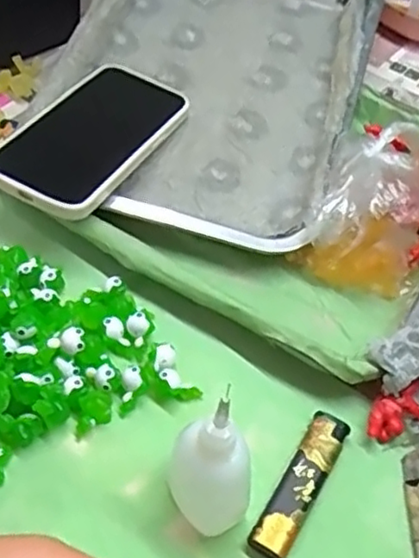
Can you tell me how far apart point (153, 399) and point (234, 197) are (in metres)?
0.157

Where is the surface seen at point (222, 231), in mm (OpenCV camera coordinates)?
(8, -30, 409)

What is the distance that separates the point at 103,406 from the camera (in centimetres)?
34.2

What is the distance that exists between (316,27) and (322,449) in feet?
1.238

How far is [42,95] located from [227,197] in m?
0.145

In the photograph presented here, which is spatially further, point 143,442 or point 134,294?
point 134,294

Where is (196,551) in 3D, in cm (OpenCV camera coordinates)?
(-0.6, 12.9, 30.7)

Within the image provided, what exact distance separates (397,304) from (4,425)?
0.780ft

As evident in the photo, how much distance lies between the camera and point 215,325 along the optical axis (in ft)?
1.233

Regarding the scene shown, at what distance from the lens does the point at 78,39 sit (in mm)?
501

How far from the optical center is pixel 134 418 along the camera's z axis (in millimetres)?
347

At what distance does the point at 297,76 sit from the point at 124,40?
5.56 inches

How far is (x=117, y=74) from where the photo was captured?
0.492m

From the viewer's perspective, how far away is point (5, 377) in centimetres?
33.0

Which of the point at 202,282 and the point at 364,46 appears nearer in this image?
the point at 202,282

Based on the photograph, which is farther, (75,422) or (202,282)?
(202,282)

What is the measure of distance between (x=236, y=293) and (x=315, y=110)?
0.183 meters

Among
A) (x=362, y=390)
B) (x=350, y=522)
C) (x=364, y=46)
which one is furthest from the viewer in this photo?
(x=364, y=46)

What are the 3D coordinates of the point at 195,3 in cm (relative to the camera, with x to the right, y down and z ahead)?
(-1.2, -23.8, 56.6)

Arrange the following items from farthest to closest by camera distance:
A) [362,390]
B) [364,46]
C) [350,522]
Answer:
[364,46]
[362,390]
[350,522]

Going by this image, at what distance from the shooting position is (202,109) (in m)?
0.490

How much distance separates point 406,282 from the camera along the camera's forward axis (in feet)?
1.332

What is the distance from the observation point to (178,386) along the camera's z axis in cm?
35.0
